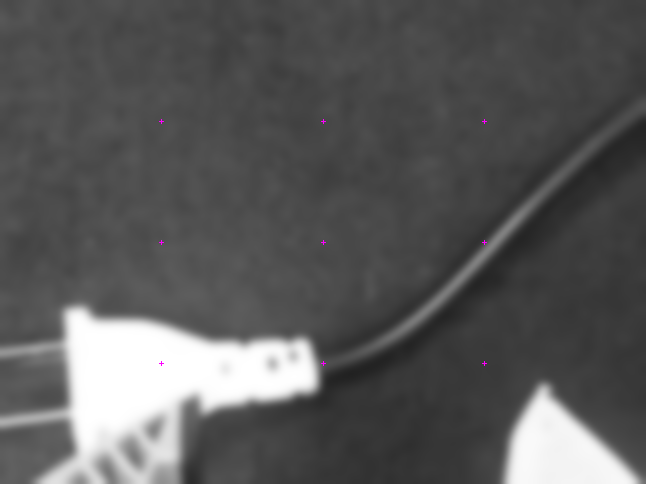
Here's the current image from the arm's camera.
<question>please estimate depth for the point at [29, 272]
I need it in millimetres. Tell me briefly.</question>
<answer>Approximately 160 millimeters.</answer>
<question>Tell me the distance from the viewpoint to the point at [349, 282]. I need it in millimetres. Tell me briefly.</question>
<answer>Maybe 161 millimeters.</answer>
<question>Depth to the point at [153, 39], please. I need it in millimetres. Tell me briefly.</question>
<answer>Estimated at 167 millimeters.</answer>
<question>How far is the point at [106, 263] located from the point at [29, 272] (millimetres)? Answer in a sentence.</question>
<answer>They're about 13 millimeters apart.</answer>
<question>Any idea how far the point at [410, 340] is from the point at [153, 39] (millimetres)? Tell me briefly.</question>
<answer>Straight line: 67 millimeters.</answer>
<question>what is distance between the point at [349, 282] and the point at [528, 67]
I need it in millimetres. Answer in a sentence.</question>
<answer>That's roughly 47 millimeters.</answer>
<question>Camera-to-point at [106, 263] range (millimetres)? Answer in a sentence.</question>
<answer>The camera is 160 millimeters from the point at [106, 263].</answer>
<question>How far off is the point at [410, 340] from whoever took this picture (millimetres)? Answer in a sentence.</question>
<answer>Its depth is about 159 millimeters.</answer>
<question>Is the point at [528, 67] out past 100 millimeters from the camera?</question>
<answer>Yes</answer>
